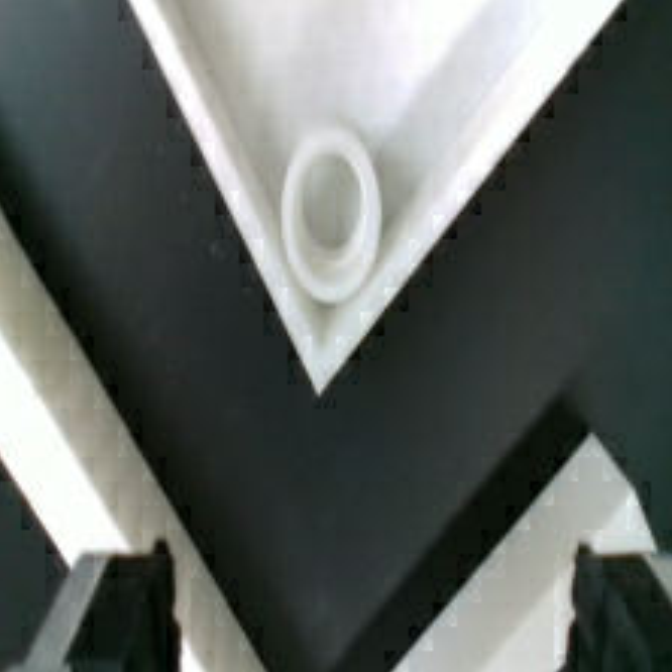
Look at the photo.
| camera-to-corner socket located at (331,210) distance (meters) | 0.176 |
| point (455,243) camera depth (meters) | 0.185 |
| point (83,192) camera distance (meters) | 0.178 |
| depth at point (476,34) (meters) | 0.169 |
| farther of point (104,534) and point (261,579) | point (261,579) |
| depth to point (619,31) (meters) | 0.174 |
